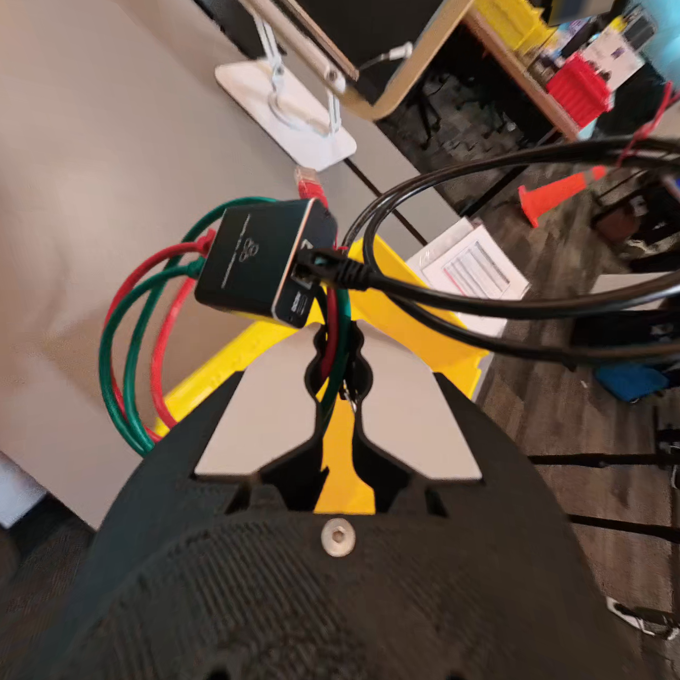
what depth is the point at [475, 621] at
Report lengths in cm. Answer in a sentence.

The point at [475, 621] lies at roughly 4.1 centimeters from the camera.

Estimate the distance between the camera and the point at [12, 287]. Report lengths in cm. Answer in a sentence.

From the viewpoint of this photo, the point at [12, 287] is 25.4 centimeters away.

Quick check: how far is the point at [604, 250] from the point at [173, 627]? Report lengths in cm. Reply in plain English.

Straight-line distance, the point at [604, 250] to the point at [173, 627]: 450.8 centimeters.

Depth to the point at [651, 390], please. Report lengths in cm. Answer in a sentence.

The estimated depth of the point at [651, 390] from the camera is 193.4 centimeters.

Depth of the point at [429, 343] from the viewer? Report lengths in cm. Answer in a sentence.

Relative to the camera, the point at [429, 343] sits at a depth of 39.0 centimeters.

